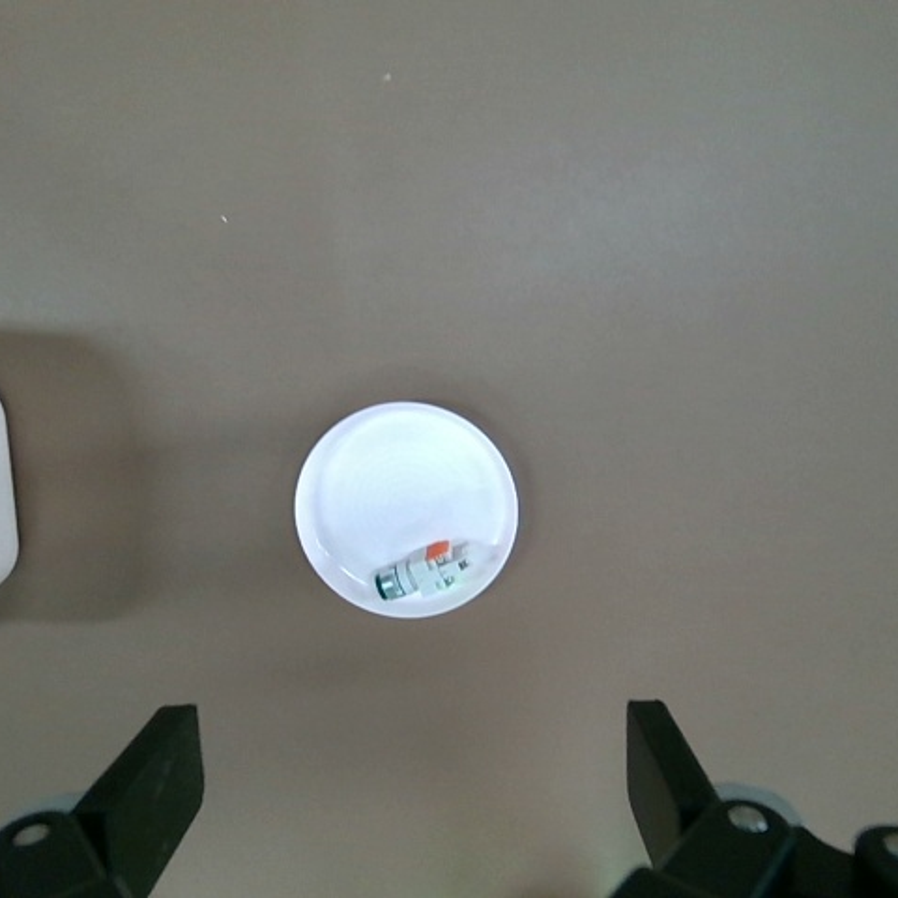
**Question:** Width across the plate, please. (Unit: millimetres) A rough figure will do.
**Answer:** 183 millimeters

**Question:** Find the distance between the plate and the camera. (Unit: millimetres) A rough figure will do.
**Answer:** 605 millimeters

